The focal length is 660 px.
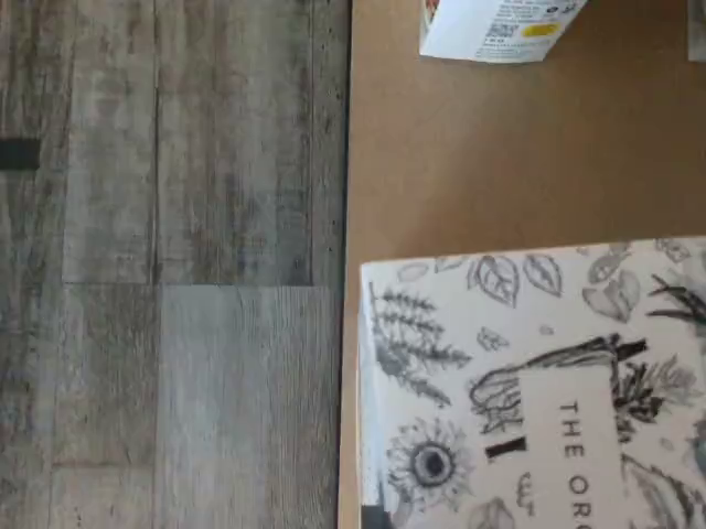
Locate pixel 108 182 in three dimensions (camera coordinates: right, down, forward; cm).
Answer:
(-14.0, -5.2, 37.0)

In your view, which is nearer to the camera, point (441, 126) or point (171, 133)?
point (441, 126)

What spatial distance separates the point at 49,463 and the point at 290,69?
25.2 centimetres

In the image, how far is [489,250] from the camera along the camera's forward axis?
302 millimetres

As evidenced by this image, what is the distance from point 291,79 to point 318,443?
20.6cm

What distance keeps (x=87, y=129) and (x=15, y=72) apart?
0.05 metres

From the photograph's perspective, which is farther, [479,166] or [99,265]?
[99,265]

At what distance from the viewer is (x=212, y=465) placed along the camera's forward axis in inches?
14.10

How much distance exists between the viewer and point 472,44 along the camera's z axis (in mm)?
291

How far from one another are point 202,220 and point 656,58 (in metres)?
0.24

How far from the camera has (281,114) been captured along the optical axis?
380 millimetres

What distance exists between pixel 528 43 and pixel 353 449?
0.19 meters

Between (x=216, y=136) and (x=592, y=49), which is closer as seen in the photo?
(x=592, y=49)

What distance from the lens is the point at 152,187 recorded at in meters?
0.37

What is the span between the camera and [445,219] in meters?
0.30

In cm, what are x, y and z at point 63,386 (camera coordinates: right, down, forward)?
(-16.0, 5.9, 35.8)

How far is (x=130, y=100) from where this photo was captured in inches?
14.79

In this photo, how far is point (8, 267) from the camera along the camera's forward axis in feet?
1.19

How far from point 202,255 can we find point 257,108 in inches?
3.52

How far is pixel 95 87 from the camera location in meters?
0.38

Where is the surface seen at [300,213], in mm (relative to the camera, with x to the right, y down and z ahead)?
(-35, -36, 375)
